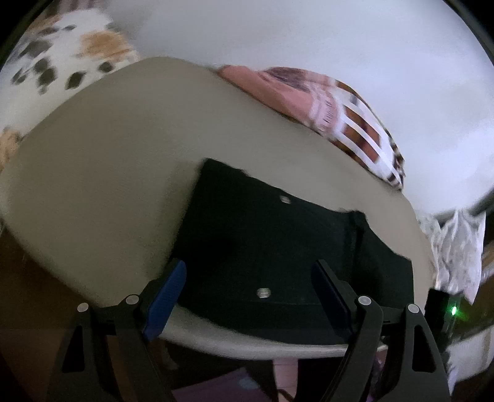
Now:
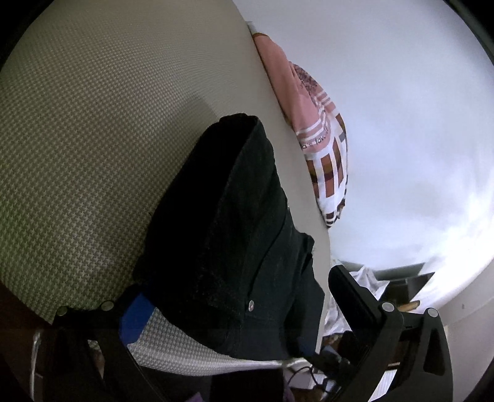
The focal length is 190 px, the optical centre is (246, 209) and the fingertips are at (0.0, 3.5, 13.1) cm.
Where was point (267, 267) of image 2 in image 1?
[284, 259]
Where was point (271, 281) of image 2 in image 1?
[291, 269]
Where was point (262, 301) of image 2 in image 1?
[283, 287]
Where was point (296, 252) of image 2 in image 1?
[337, 232]
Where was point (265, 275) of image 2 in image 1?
[281, 266]
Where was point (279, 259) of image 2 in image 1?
[300, 248]
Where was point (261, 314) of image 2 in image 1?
[285, 299]
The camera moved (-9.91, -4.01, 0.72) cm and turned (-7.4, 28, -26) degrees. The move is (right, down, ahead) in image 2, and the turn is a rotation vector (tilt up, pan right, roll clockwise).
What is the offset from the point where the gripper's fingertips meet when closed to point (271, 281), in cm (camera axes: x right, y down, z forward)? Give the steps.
Match in image 1: (291, 269)
Lens distortion: small
Without the rotation = (291, 269) rotated by (7.4, -28, 26) degrees = (173, 237)
Parallax in x = 173 - 271 = -98 px
Pixels from centre = 173 - 246 = -73 px
Depth = (focal length · move right - pixels from centre · move ahead) / parallax = (190 · (-9.91) - (-73) · 0.72) / (-98) = (-1882.9 - (-52.56)) / (-98) = -1830.34 / (-98) = 18.7 cm
Right of the camera ≈ 2.6 cm
Down from the camera ≈ 7.5 cm
Offset = (right, down, depth) - fingertips = (2.6, 7.5, 18.7) - (0.0, 3.5, 13.1) = (2.6, 4.0, 5.6) cm
Would closing now pinch that exact spot? no
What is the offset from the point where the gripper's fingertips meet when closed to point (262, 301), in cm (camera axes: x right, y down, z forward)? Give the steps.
Match in image 1: (283, 287)
Lens distortion: small
Without the rotation = (283, 287) rotated by (7.4, -28, 26) degrees = (157, 251)
Parallax in x = 157 - 262 = -105 px
Pixels from centre = 157 - 246 = -89 px
Depth = (focal length · move right - pixels from centre · move ahead) / parallax = (190 · (-9.91) - (-89) · 0.72) / (-105) = (-1882.9 - (-64.08)) / (-105) = -1818.82 / (-105) = 17.3 cm
Right of the camera ≈ 1.6 cm
Down from the camera ≈ 9.1 cm
Offset = (right, down, depth) - fingertips = (1.6, 9.1, 17.3) - (0.0, 3.5, 13.1) = (1.6, 5.6, 4.2) cm
Would closing now pinch that exact spot? no
